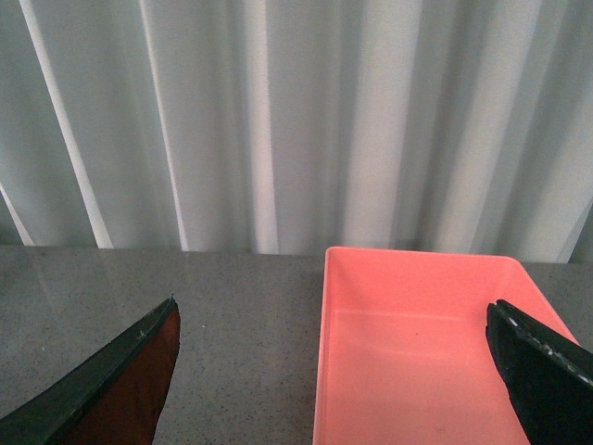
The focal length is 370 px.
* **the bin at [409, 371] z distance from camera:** 44.4 cm.
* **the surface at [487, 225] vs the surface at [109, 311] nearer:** The surface at [109, 311].
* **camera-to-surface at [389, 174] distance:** 58.0 cm.
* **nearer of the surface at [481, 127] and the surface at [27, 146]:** The surface at [481, 127].
